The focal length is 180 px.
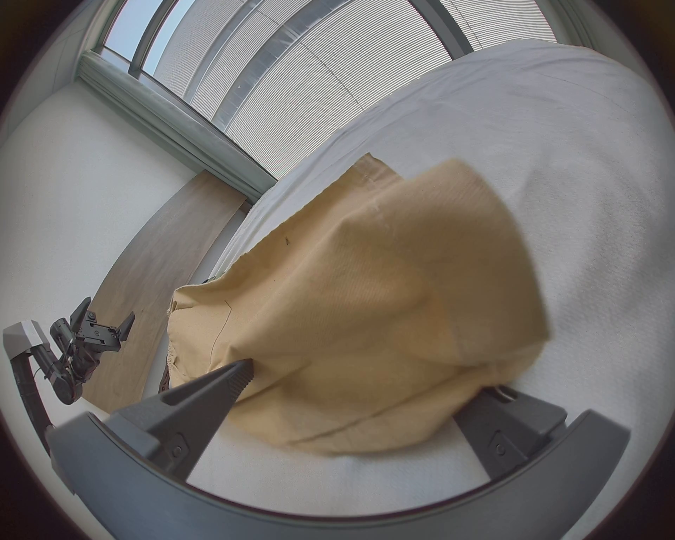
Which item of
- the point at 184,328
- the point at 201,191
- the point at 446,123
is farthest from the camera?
the point at 201,191

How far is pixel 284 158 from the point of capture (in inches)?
41.16

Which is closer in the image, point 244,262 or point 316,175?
point 244,262

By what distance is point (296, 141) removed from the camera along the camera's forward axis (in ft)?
3.144

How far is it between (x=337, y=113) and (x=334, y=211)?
1.033m

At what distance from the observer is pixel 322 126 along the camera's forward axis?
34.55 inches

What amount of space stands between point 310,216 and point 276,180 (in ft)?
3.864

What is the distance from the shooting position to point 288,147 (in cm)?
98.7

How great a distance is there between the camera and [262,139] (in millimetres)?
955

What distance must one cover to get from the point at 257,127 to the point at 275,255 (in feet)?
3.884

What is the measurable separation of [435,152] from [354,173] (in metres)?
0.083

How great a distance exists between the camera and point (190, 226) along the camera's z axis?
87.0 cm

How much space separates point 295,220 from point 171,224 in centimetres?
108.3

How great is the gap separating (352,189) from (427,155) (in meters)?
0.086

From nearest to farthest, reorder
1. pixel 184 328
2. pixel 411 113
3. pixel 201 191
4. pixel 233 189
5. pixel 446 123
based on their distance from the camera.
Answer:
1. pixel 446 123
2. pixel 184 328
3. pixel 411 113
4. pixel 201 191
5. pixel 233 189

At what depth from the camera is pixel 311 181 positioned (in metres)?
0.396

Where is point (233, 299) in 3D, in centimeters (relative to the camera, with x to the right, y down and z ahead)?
(-13.6, 3.8, 22.0)

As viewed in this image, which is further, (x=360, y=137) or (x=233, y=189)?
(x=233, y=189)

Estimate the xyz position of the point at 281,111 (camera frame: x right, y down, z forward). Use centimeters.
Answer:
(-31.7, -91.8, 81.7)

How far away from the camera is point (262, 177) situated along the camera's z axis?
3.581 feet

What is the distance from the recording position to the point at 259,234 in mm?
474

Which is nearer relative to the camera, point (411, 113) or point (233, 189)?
point (411, 113)

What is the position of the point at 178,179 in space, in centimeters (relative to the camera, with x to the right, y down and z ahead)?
(-107.5, -61.7, 90.8)
